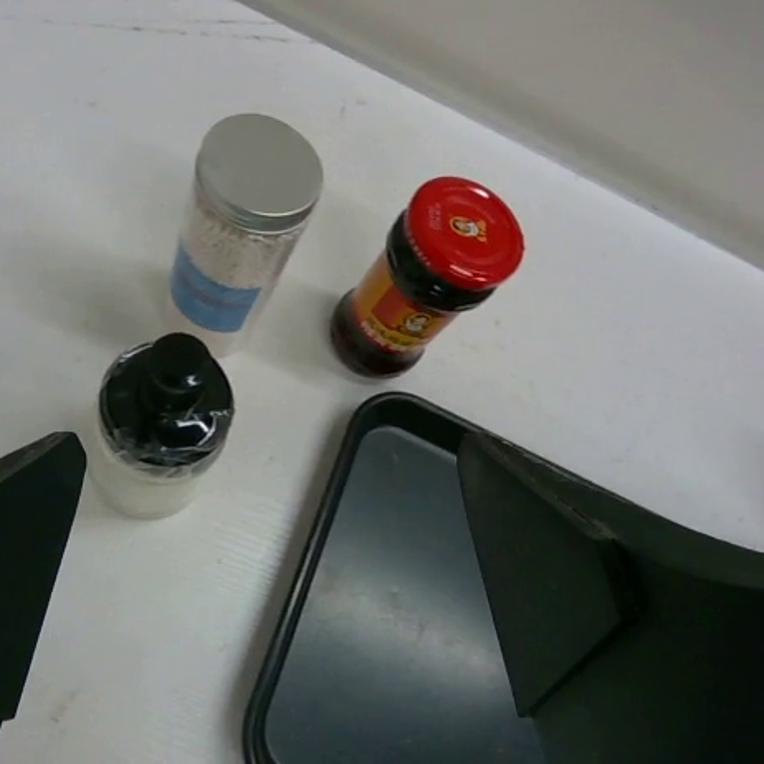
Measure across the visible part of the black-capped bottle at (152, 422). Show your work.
Real span ≈ 5.6 cm
Edges: (97, 404), (223, 446)
Span in pixels = sqrt((223 - 97)^2 + (446 - 404)^2) = 133 px
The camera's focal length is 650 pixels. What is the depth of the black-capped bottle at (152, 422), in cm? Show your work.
Depth = focal length * real span / span in pixels = 650 * 5.6 / 133 = 27.4 cm
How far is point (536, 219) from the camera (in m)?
0.55
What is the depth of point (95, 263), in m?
0.41
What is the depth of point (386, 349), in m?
0.40
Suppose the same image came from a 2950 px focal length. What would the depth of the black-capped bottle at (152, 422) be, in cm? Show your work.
Depth = focal length * real span / span in pixels = 2950 * 5.6 / 133 = 124.2 cm
